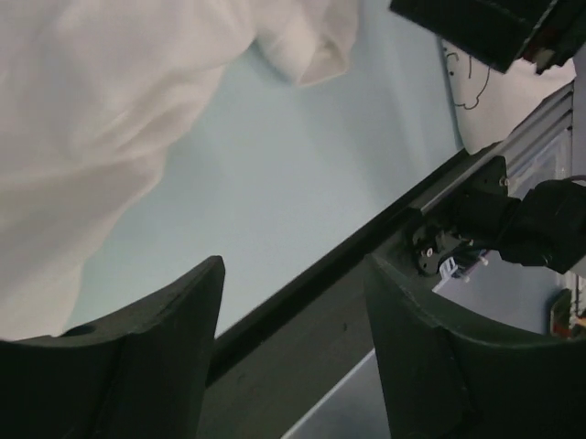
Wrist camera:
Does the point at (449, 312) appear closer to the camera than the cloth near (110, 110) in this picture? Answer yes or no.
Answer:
Yes.
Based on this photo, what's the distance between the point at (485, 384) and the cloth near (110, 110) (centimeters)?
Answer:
About 24.9 cm.
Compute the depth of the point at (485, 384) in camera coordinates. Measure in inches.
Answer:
About 2.2 in.
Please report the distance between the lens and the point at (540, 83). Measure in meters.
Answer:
About 0.454 m.
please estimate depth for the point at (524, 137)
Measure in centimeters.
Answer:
About 51.8 cm.
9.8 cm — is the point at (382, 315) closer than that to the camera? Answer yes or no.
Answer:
No.
